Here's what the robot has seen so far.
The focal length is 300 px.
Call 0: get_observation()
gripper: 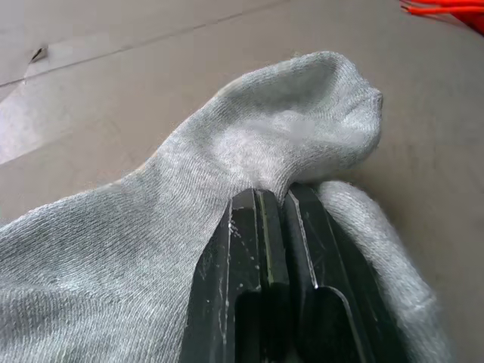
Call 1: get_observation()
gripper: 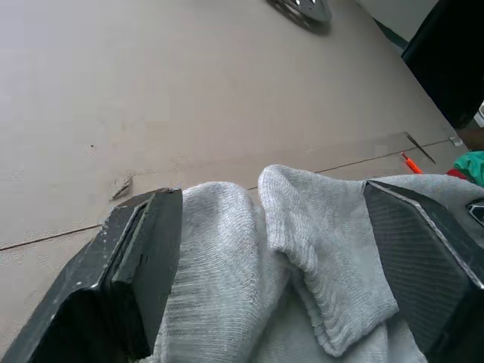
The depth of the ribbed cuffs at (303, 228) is 5.2 inches.
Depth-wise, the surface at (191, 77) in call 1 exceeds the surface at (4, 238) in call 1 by 3.6 inches.
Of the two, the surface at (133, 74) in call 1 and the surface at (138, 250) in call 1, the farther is the surface at (133, 74) in call 1.
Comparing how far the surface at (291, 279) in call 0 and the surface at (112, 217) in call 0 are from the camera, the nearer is the surface at (291, 279) in call 0.
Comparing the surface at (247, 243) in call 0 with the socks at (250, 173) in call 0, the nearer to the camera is the surface at (247, 243) in call 0.
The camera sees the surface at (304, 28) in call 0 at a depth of 8.7 inches.
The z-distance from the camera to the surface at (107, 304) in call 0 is 3.1 inches.
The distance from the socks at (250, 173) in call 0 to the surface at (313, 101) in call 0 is 1.9 inches.
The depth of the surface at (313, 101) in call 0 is 4.9 inches.
